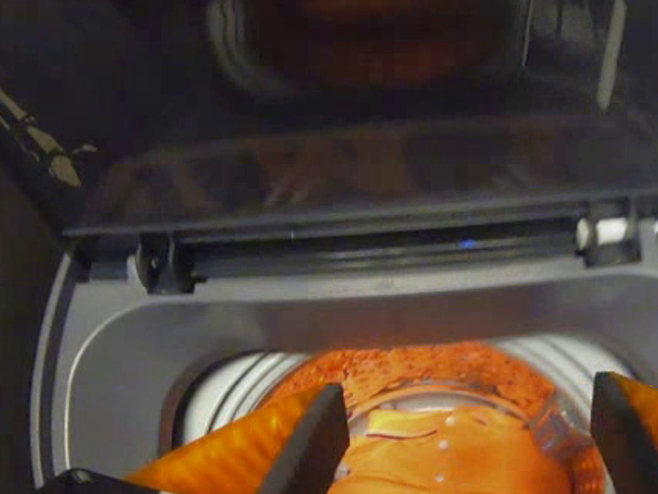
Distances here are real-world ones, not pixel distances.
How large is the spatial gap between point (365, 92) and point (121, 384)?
23.1 cm

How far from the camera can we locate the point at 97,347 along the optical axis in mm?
254

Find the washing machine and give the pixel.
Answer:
(425, 344)

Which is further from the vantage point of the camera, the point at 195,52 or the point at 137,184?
the point at 137,184

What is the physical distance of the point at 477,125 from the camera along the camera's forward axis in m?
0.210

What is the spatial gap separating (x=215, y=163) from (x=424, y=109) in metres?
0.111

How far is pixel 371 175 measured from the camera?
24.5 cm

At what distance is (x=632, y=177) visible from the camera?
0.222 meters

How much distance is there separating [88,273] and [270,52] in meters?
0.232

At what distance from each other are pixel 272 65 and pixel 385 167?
81mm

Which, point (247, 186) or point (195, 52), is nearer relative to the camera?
point (195, 52)

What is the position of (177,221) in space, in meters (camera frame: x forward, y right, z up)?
(0.290, -0.093, 0.015)

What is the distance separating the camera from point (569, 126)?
20.3cm

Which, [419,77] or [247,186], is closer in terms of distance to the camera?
[419,77]

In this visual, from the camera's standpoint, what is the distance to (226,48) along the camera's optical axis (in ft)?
0.637

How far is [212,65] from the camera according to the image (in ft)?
0.663

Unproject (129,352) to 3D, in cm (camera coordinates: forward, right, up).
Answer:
(27.2, -12.3, -7.3)

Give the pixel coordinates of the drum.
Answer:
(548, 376)

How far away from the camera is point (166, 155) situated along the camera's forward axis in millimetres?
249
